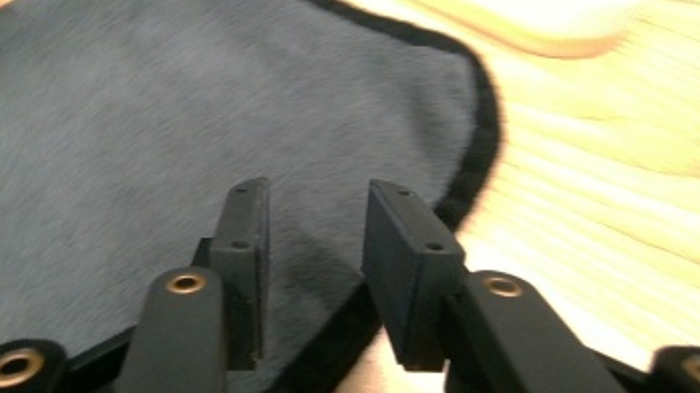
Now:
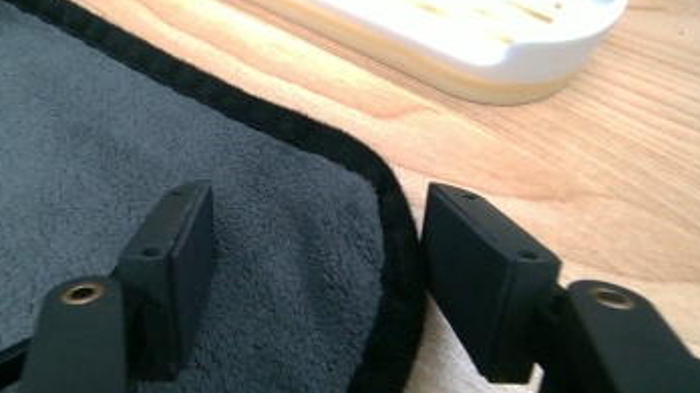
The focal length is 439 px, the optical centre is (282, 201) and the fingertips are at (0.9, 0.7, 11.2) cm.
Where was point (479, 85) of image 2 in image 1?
[540, 39]
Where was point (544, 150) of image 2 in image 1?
[592, 89]
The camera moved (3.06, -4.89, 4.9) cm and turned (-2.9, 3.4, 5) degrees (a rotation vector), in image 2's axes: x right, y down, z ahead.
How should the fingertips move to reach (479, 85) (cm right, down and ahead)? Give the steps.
Same point in image 1: (540, 39)
Lens distortion: small
Without the rotation = (540, 39) rotated by (2.9, -3.4, -5) degrees = (495, -2)
Disparity in y = -2 − 85 = -87 px
Pixels from centre = -2 − 201 = -203 px
Depth = (focal length × move down − pixels from centre × move ahead) / disparity = (439 × (-4.89) − (-203) × 4.9) / (-87) = (-2146.71 − (-994.7)) / (-87) = -1152.01 / (-87) = 13.2 cm
Right of the camera = (x − centre x) × depth / focal length = (479 − 282) × 13.2 / 439 = 5.9 cm
Down from the camera = (y − centre y) × depth / focal length = (85 − 201) × 13.2 / 439 = -3.5 cm
Offset = (right, down, depth) − fingertips = (5.9, -3.5, 13.2) − (0.9, 0.7, 11.2) = (5.0, -4.2, 2.0) cm
Would the fingertips close on that exact spot? no
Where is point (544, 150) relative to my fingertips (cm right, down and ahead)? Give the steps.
Same point in image 1: (592, 89)
Lens distortion: small
Without the rotation = (592, 89) rotated by (2.9, -3.4, -5) degrees = (547, 45)
Disparity in y = 45 − 150 = -105 px
Pixels from centre = 45 − 201 = -156 px
Depth = (focal length × move down − pixels from centre × move ahead) / disparity = (439 × (-4.89) − (-156) × 4.9) / (-105) = (-2146.71 − (-764.4)) / (-105) = -1382.31 / (-105) = 13.2 cm
Right of the camera = (x − centre x) × depth / focal length = (544 − 282) × 13.2 / 439 = 7.9 cm
Down from the camera = (y − centre y) × depth / focal length = (150 − 201) × 13.2 / 439 = -1.5 cm
Offset = (right, down, depth) − fingertips = (7.9, -1.5, 13.2) − (0.9, 0.7, 11.2) = (7.0, -2.2, 2.0) cm
Would the fingertips close on that exact spot? no
